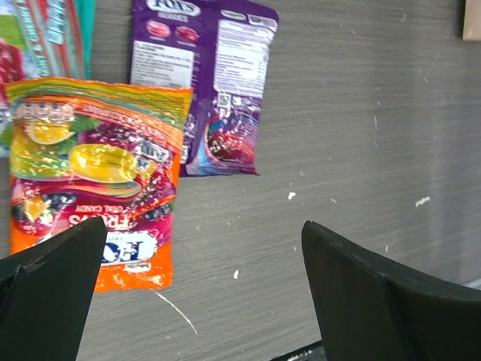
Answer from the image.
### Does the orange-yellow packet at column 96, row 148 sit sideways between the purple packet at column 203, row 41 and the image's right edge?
no

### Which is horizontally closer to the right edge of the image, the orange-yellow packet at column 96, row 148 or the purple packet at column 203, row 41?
the purple packet

